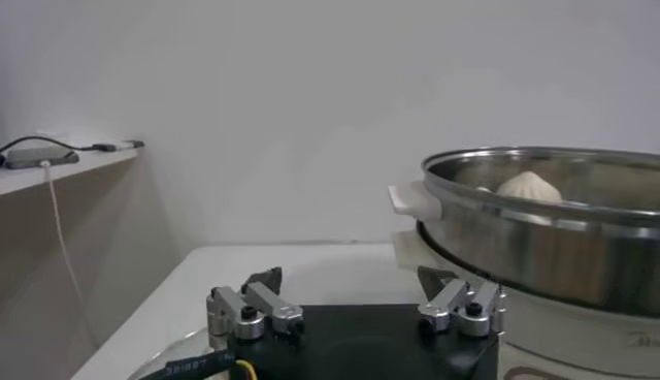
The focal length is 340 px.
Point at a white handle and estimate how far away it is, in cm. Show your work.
Pixel: (416, 203)
Endpoints: (392, 204), (436, 198)
Apparent span = √((436 − 392)² + (204 − 198)²) = 44 px
Physical span ≈ 4.2 cm
Distance from the camera = focal length × physical span ÷ apparent span = 340 × 4.2 ÷ 44 = 32.5 cm
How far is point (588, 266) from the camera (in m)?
0.23
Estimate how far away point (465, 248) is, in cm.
29.4
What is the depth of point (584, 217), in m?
0.23
